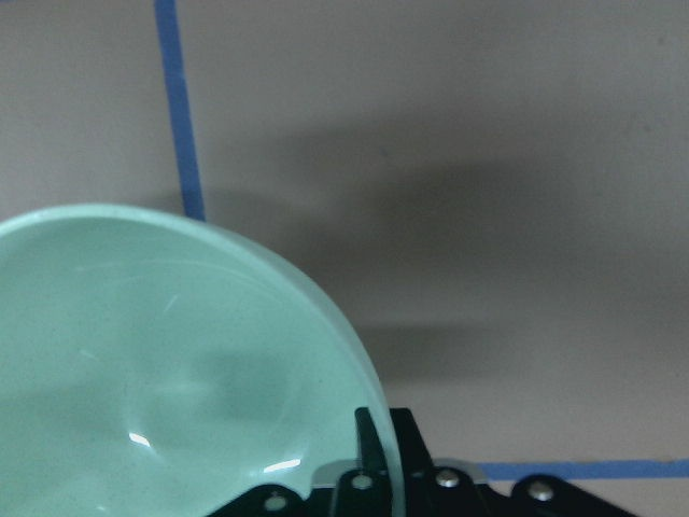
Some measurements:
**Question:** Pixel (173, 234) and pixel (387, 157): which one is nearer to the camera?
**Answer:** pixel (173, 234)

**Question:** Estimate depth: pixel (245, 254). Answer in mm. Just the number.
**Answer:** 159

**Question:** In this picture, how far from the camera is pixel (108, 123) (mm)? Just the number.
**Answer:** 232

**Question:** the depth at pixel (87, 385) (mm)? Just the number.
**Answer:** 186

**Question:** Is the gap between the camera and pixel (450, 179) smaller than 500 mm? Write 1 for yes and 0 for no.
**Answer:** 1

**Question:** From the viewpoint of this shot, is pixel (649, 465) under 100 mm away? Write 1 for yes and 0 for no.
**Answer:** 0

